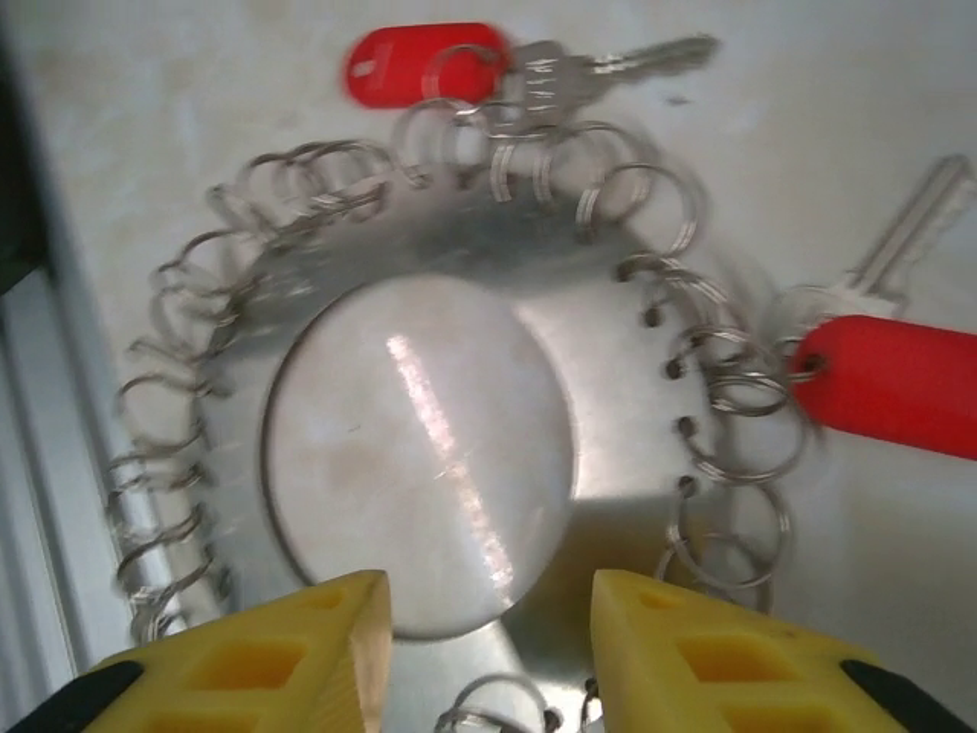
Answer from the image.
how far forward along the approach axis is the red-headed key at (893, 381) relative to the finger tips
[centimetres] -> Measured along the approach axis, the fingertips are short of the red-headed key at (893, 381) by 2.8 centimetres.
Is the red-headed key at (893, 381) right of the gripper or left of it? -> Compared with the jaws, the red-headed key at (893, 381) is off to the right.
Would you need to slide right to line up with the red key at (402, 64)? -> Nope
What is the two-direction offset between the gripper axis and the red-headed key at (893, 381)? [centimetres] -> In the end effector's frame, pointing the fingers straight at the red-headed key at (893, 381) calls for a shift of 7.3 centimetres right and 2.4 centimetres up.
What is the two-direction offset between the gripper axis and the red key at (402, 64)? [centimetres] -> The sideways and vertical offset from the gripper's axis to the red key at (402, 64) is 2.2 centimetres left and 7.7 centimetres up.
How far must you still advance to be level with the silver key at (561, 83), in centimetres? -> The axial distance from the jaws to the silver key at (561, 83) is 9.0 centimetres.
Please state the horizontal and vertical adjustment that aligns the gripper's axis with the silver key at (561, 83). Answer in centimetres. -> In the gripper's own frame, pointing the fingers straight at the silver key at (561, 83) calls for a shift of 1.7 centimetres right and 7.3 centimetres up.
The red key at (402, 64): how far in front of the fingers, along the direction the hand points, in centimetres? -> The forward offset of the red key at (402, 64) from the gripper's fingertips along the approach axis is 10.3 centimetres.
